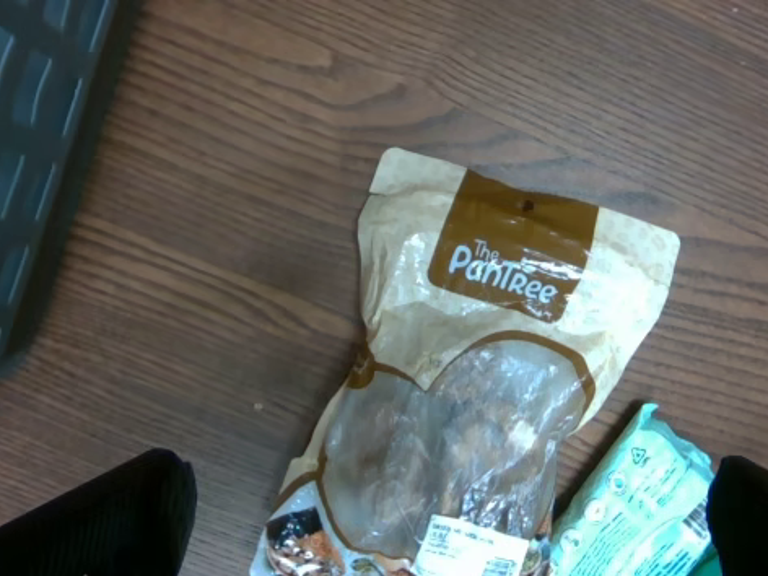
Out of the teal packet and the pouch, which is closer to the end effector? Use a full sentence.
If you compare the teal packet and the pouch, the one nearest the gripper jaws is the pouch.
How far away is the basket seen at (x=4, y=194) from the hand's fingertips? Use a full sentence.
The basket lies roughly 20.1 centimeters from the fingertips.
How much do the fingers need to go left or right to get in line with the white label? Use a full sentence.
The lateral move that lines the hand up with the white label is 1.2 centimeters right.
Along the gripper's pointing direction, how far is the fingertip plane from the white label? Use a full sentence.
Only counting the approach direction, the white label is forward of the fingertip plane by 9.9 centimeters.
From the camera's perspective on the wrist, up or down to point at the white label? Use a full sentence.
In the gripper's camera frame, the direction toward the white label is down.
